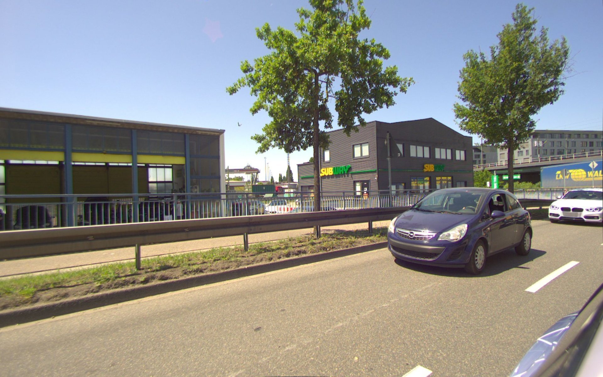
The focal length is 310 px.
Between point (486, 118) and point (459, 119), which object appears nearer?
point (486, 118)

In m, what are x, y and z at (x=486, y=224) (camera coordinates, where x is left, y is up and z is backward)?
(-3.36, -0.68, -5.54)

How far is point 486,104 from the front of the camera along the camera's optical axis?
13.7 meters

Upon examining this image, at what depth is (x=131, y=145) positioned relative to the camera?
18213mm

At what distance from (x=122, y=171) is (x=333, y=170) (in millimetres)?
18671

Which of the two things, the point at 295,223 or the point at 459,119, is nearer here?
the point at 295,223

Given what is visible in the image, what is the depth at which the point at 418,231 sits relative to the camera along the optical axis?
217 inches

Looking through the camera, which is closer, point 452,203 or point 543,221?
point 452,203

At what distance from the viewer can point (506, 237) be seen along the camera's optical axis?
605 centimetres

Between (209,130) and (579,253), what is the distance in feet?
61.4

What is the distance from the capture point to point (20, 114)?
49.1ft

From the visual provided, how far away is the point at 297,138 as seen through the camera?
8575mm

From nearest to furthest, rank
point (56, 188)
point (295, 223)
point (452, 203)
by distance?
point (295, 223) → point (452, 203) → point (56, 188)

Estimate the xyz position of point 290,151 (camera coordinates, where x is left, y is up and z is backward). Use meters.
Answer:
(0.19, 0.87, -8.55)

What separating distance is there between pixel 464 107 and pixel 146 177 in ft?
84.1

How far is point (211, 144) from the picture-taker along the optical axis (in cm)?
2276

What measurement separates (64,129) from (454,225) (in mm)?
18723

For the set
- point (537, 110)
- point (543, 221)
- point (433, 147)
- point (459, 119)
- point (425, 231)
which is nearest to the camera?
point (425, 231)

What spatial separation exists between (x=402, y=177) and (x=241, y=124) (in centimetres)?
1491

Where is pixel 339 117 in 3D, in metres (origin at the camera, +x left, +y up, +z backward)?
(-1.23, 1.90, -9.16)

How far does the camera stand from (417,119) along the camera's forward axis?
95.8 feet

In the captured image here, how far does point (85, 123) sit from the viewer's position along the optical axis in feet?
55.1

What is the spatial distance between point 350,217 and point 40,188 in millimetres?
26093
